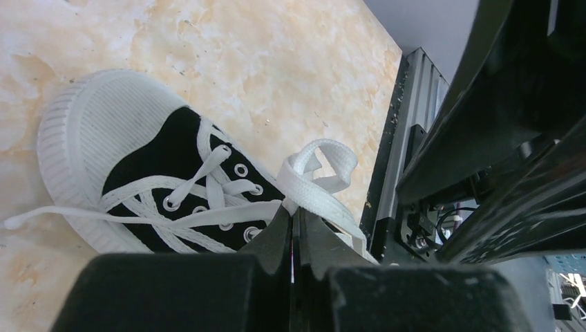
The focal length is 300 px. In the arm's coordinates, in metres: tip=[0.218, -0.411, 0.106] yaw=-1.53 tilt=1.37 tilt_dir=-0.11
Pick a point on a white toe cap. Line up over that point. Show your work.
White toe cap: pixel (104, 131)
Going straight down, the gripper lands at: (298, 204)
Error right in the image ≈ -0.088 m
Error up in the image ≈ 0.033 m
Image right, in the arm's axes = (cos(yaw), sin(yaw)) = (cos(-1.53), sin(-1.53)) = (0.041, -0.999)
Image up, in the arm's axes = (-sin(yaw), cos(yaw)) = (0.999, 0.041)
Move = error right × image right + error up × image up = -0.088 × (0.041, -0.999) + 0.033 × (0.999, 0.041) = (0.029, 0.089) m
New position = tip + move = (0.218, -0.411) + (0.029, 0.089) = (0.247, -0.322) m
Length of the move = √(0.029² + 0.089²) = 0.094 m
Lined up already (within 0.02 m)? 0.094 ≥ 0.02, so no
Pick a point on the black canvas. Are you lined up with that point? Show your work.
Black canvas: pixel (173, 149)
Going straight down, the gripper lands at: (298, 204)
Error right in the image ≈ -0.054 m
Error up in the image ≈ 0.033 m
Image right, in the arm's axes = (cos(yaw), sin(yaw)) = (cos(-1.53), sin(-1.53)) = (0.041, -0.999)
Image up, in the arm's axes = (-sin(yaw), cos(yaw)) = (0.999, 0.041)
Move = error right × image right + error up × image up = -0.054 × (0.041, -0.999) + 0.033 × (0.999, 0.041) = (0.031, 0.055) m
New position = tip + move = (0.218, -0.411) + (0.031, 0.055) = (0.249, -0.356) m
Length of the move = √(0.031² + 0.055²) = 0.063 m
Lined up (within 0.02 m)? 0.063 ≥ 0.02, so no
